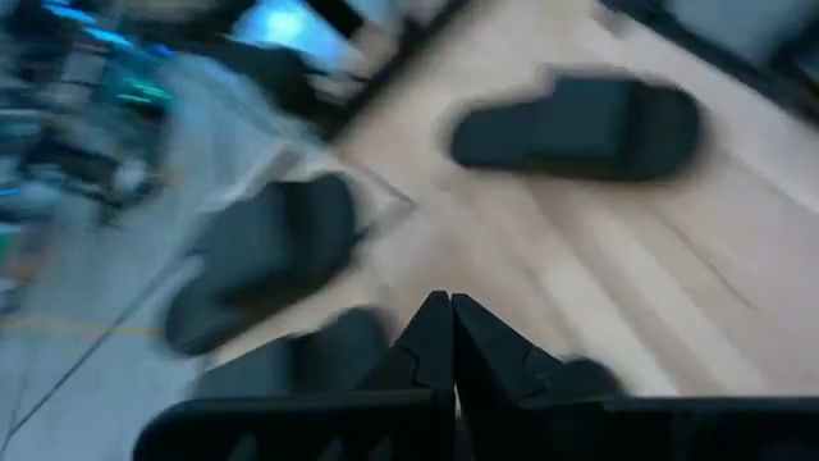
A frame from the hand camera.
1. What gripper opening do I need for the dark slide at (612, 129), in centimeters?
Probably around 8.4 centimeters.
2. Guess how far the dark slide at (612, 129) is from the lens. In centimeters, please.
About 33.1 centimeters.
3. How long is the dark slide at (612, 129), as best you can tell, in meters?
Probably 0.226 meters.
